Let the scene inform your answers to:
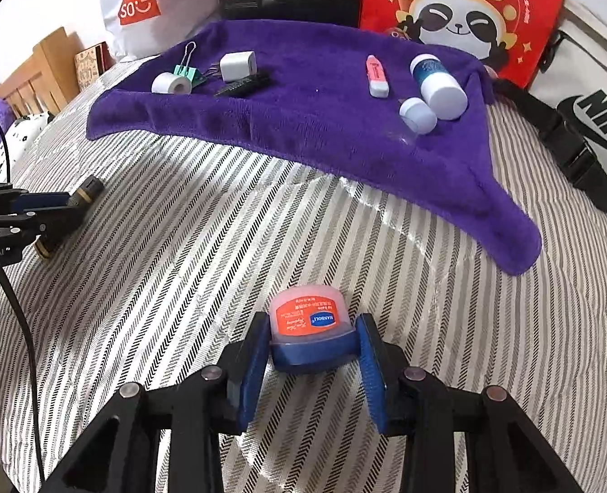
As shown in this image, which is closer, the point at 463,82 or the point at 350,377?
the point at 350,377

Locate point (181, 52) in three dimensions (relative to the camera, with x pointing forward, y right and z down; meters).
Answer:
(0.248, -0.148, -0.231)

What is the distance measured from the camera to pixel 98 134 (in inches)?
8.49

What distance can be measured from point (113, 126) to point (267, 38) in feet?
0.694

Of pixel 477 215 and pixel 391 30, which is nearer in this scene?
pixel 477 215

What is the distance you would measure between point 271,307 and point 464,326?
0.097 meters

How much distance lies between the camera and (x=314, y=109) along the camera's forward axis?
0.664ft

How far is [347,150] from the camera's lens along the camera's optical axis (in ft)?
0.476

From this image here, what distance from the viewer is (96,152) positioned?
8.15 inches

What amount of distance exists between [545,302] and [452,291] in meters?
0.074

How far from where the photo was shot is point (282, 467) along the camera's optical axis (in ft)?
0.300

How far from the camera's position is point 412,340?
11.9 centimetres

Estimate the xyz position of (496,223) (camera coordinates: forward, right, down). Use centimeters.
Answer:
(12.4, 10.4, -1.3)

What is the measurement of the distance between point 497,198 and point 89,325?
9.39 inches

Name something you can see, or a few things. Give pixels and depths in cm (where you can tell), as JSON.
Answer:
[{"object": "blue lid", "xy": [315, 356], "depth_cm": 10.1}, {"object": "wooden headboard", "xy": [37, 74]}, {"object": "white tape roll", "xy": [170, 84], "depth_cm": 19.8}, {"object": "small white cap", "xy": [419, 113], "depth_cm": 17.3}]

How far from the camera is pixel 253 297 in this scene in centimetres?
13.3

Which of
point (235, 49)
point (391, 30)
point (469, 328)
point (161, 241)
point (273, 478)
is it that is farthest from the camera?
point (235, 49)

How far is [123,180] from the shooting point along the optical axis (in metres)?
0.181
